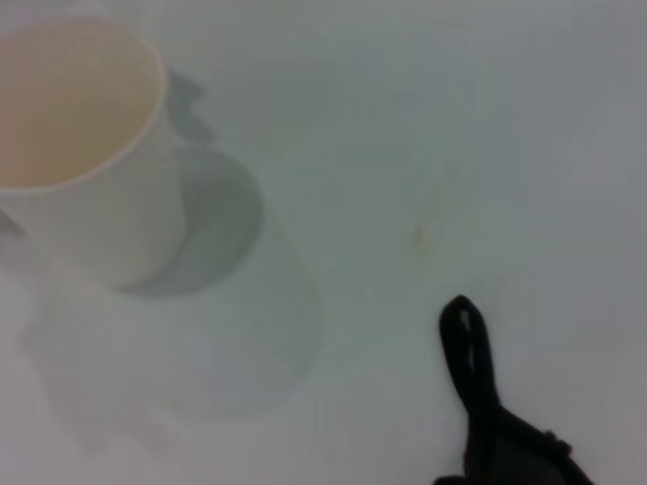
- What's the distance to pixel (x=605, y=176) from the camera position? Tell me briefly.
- The image puts pixel (x=605, y=176) at a depth of 0.311 m.
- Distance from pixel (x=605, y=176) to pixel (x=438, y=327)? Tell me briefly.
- As the crow flies, pixel (x=438, y=327) to pixel (x=605, y=176) is 0.116 m.
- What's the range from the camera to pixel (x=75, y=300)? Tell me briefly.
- The camera is separated from pixel (x=75, y=300) by 0.275 m.
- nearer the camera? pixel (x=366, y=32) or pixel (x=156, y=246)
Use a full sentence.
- Of pixel (x=366, y=32) and pixel (x=156, y=246), the one in front from the camera's view is pixel (x=156, y=246).
